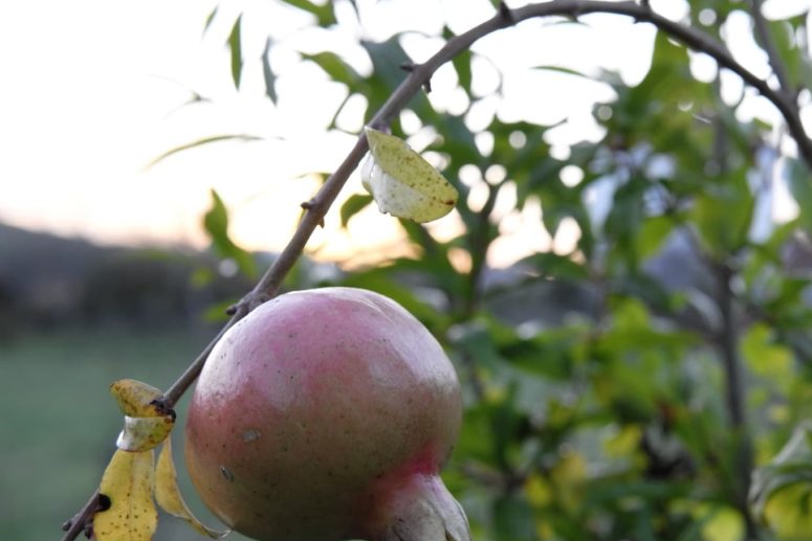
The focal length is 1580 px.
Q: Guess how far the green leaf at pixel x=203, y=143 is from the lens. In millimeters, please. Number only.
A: 684
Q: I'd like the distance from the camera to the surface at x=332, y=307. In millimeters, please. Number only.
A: 440
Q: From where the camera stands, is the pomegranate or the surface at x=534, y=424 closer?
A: pomegranate
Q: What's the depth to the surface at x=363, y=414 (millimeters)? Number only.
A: 428
